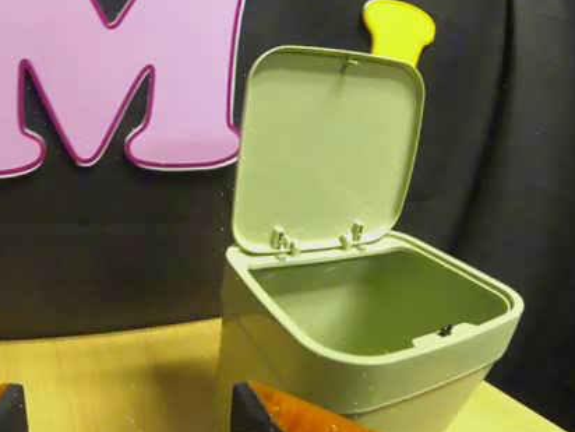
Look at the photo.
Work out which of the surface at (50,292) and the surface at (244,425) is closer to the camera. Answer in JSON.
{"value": "surface at (244,425)"}
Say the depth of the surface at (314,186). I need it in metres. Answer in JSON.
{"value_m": 0.399}
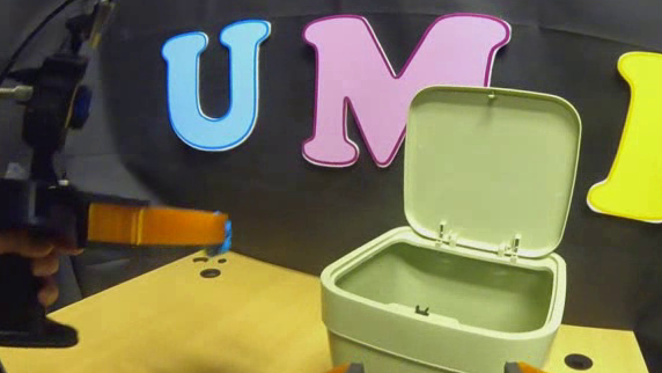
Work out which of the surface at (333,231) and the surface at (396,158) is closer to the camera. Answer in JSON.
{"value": "surface at (396,158)"}
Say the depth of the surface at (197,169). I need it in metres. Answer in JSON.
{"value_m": 0.832}
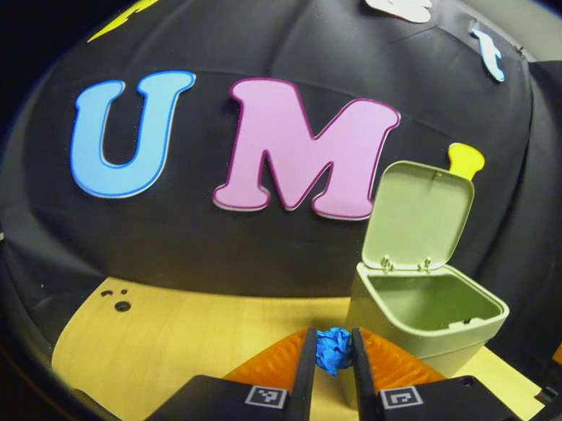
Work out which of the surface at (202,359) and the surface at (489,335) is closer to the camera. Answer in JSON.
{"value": "surface at (489,335)"}
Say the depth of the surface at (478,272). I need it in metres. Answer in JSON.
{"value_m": 0.630}
